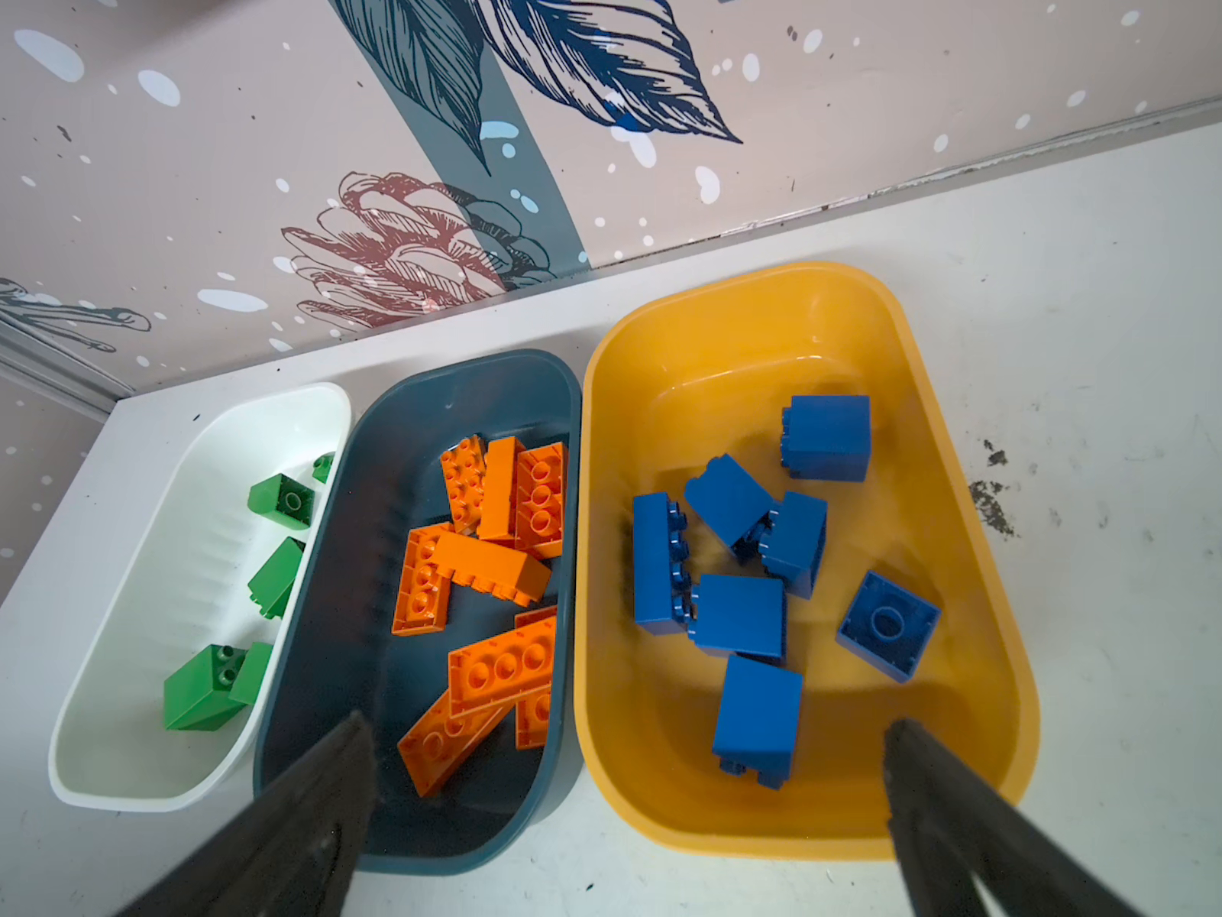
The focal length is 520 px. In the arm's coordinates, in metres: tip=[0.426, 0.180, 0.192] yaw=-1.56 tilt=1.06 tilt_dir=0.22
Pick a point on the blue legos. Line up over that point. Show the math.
Blue legos: pixel (738, 617)
Spot straight below the gripper: (745, 768)
Offset right in the picture ~ 0.005 m
Offset up in the picture ~ 0.056 m
Picture right, in the arm's axes = (cos(yaw), sin(yaw)) = (cos(-1.56), sin(-1.56)) = (0.011, -1.000)
Picture up, in the arm's axes = (-sin(yaw), cos(yaw)) = (1.000, 0.011)
Move = offset right * picture right + offset up * picture up = 0.005 * (0.011, -1.000) + 0.056 * (1.000, 0.011) = (0.056, -0.004) m
Goal = tip + move = (0.426, 0.180) + (0.056, -0.004) = (0.482, 0.176) m
Length of the move = sqrt(0.056**2 + (-0.004)**2) = 0.056 m
Lined up before moving (within 0.02 m)? 0.056 >= 0.02, so no
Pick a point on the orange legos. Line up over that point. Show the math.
Orange legos: pixel (499, 667)
Spot straight below the gripper: (745, 768)
Offset right in the picture ~ -0.124 m
Offset up in the picture ~ 0.046 m
Picture right, in the arm's axes = (cos(yaw), sin(yaw)) = (cos(-1.56), sin(-1.56)) = (0.011, -1.000)
Picture up, in the arm's axes = (-sin(yaw), cos(yaw)) = (1.000, 0.011)
Move = offset right * picture right + offset up * picture up = -0.124 * (0.011, -1.000) + 0.046 * (1.000, 0.011) = (0.045, 0.125) m
Goal = tip + move = (0.426, 0.180) + (0.045, 0.125) = (0.471, 0.305) m
Length of the move = sqrt(0.045**2 + 0.125**2) = 0.133 m
Lined up before moving (within 0.02 m)? 0.133 >= 0.02, so no
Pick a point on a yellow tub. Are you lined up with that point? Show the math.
Yellow tub: pixel (693, 334)
Spot straight below the gripper: (745, 768)
Offset right in the picture ~ -0.002 m
Offset up in the picture ~ 0.211 m
Picture right, in the arm's axes = (cos(yaw), sin(yaw)) = (cos(-1.56), sin(-1.56)) = (0.011, -1.000)
Picture up, in the arm's axes = (-sin(yaw), cos(yaw)) = (1.000, 0.011)
Move = offset right * picture right + offset up * picture up = -0.002 * (0.011, -1.000) + 0.211 * (1.000, 0.011) = (0.211, 0.004) m
Goal = tip + move = (0.426, 0.180) + (0.211, 0.004) = (0.637, 0.184) m
Length of the move = sqrt(0.211**2 + 0.004**2) = 0.211 m
Lined up (within 0.02 m)? 0.211 >= 0.02, so no
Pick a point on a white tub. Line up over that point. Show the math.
White tub: pixel (120, 763)
Spot straight below the gripper: (745, 768)
Offset right in the picture ~ -0.376 m
Offset up in the picture ~ 0.010 m
Picture right, in the arm's axes = (cos(yaw), sin(yaw)) = (cos(-1.56), sin(-1.56)) = (0.011, -1.000)
Picture up, in the arm's axes = (-sin(yaw), cos(yaw)) = (1.000, 0.011)
Move = offset right * picture right + offset up * picture up = -0.376 * (0.011, -1.000) + 0.010 * (1.000, 0.011) = (0.006, 0.376) m
Goal = tip + move = (0.426, 0.180) + (0.006, 0.376) = (0.432, 0.556) m
Length of the move = sqrt(0.006**2 + 0.376**2) = 0.376 m
Lined up before moving (within 0.02 m)? 0.376 >= 0.02, so no
